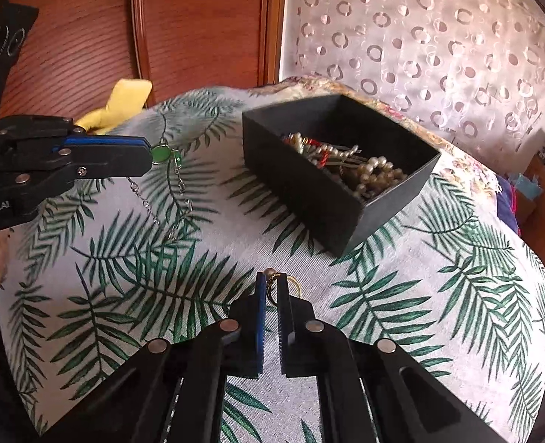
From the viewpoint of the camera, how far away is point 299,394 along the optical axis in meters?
0.10

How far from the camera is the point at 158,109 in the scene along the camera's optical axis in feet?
1.04

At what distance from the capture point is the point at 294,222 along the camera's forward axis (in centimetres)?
17.5

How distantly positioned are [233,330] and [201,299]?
6.8 centimetres

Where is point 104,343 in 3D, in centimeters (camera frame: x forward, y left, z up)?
(10.5, 10.9, -7.9)

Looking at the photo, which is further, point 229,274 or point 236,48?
point 236,48

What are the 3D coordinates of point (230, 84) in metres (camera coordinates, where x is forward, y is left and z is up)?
(1.024, 0.213, 0.704)

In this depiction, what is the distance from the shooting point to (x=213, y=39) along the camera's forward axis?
76.7 centimetres

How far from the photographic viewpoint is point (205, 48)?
0.77m

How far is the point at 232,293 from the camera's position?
0.14m

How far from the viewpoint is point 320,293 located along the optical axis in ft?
0.45

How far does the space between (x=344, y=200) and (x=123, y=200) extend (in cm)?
19.0

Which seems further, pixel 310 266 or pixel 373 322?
pixel 310 266

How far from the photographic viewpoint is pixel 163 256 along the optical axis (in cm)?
15.1

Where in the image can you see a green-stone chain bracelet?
[164,155]

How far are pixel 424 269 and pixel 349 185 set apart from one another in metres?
0.09

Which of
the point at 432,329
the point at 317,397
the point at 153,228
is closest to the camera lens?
the point at 317,397

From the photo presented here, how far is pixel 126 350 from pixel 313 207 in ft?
0.51

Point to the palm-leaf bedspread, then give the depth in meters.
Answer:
[403, 271], 0.148 meters
